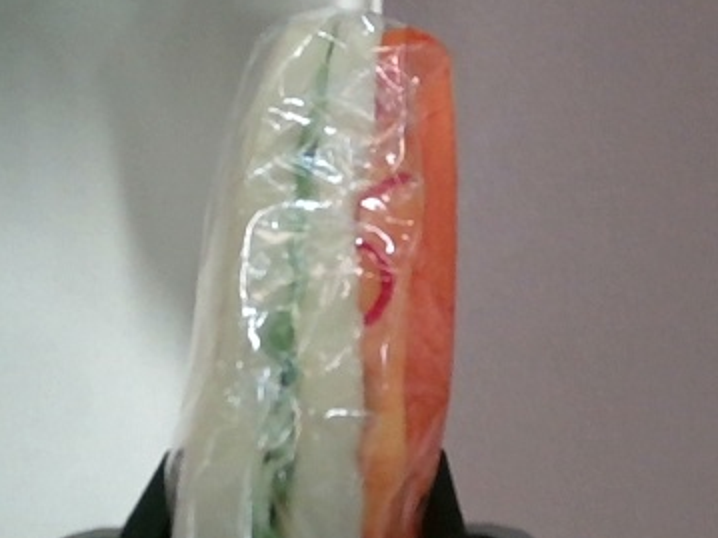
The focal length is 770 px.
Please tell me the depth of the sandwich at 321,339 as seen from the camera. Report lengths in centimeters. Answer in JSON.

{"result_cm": 12.3}

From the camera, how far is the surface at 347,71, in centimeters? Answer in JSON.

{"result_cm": 13.7}

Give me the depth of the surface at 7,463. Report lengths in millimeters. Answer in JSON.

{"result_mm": 315}

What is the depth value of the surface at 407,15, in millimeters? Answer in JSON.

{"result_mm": 276}

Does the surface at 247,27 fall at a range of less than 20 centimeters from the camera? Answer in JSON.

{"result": false}

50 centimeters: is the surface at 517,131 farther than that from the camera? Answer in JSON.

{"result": false}

